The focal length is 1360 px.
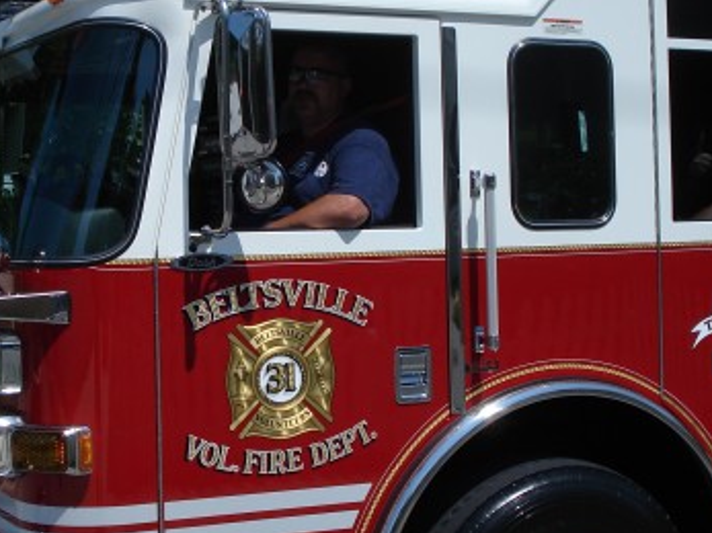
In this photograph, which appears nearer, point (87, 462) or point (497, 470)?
point (87, 462)

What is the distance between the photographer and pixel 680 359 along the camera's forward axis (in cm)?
445

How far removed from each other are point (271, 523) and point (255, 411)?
0.32m

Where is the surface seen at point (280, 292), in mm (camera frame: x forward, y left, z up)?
(3827, 214, -72)

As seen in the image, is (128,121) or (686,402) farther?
(686,402)

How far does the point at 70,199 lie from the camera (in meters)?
3.79

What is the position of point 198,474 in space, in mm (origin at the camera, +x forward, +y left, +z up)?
(3723, 431, -567)

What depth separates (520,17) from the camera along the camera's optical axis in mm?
4219

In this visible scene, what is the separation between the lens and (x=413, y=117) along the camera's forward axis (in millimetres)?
4098

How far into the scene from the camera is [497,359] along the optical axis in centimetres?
414

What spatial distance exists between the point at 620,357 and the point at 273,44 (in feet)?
4.81

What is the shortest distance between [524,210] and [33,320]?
155cm

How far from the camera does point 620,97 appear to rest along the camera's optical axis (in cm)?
440

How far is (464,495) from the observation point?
422 centimetres

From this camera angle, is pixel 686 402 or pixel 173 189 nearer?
pixel 173 189

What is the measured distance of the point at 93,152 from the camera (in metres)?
3.79

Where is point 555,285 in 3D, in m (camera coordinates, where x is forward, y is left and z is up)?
(4.25, -0.61, -0.06)

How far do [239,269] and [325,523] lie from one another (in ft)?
2.53

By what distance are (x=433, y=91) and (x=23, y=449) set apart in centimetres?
159

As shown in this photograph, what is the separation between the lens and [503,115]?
421 centimetres

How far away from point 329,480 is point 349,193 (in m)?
0.83
